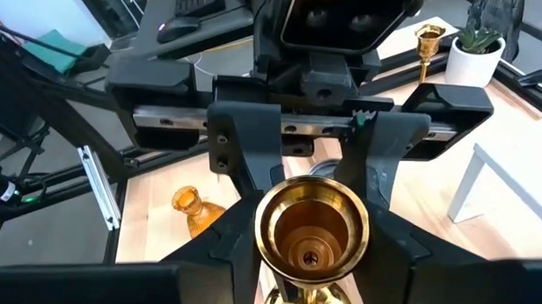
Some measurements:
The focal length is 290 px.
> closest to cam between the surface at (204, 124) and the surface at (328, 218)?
surface at (328, 218)
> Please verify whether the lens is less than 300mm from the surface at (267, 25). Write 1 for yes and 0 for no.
1
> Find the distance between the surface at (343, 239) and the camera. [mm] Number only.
85
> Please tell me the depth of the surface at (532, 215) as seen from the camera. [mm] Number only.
352
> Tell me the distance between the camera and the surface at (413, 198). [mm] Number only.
409
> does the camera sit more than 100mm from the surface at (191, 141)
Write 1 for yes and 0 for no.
1
